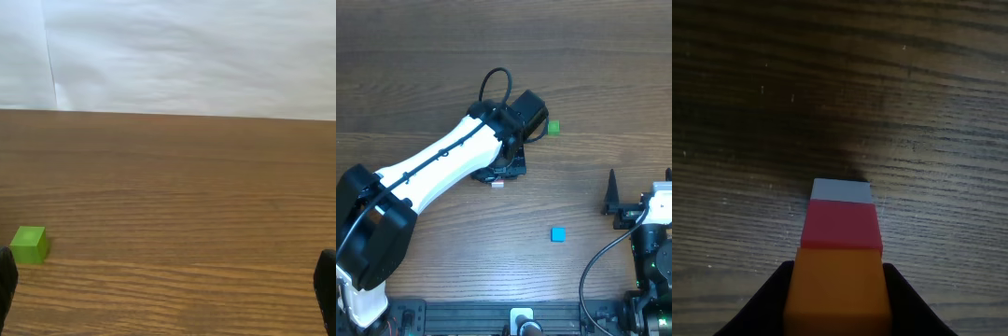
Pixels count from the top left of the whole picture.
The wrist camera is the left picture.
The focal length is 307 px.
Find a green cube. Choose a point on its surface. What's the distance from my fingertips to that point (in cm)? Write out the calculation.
Where the fingertips would meet: at (164, 265), depth ≈ 9.9 cm
Green cube: at (29, 244), depth ≈ 29.5 cm
Forward = object depth - fingertip depth = 29.5 - 9.9 = 19.6 cm
Right of the fingertips ≈ -13.0 cm
Down from the fingertips ≈ 4.1 cm
Distance = sqrt(forward^2 + right^2 + down^2) = sqrt(19.6^2 + (-13.0)^2 + 4.1^2) = 23.9 cm
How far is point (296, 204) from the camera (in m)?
0.40
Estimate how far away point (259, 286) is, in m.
0.29
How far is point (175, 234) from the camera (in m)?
0.35
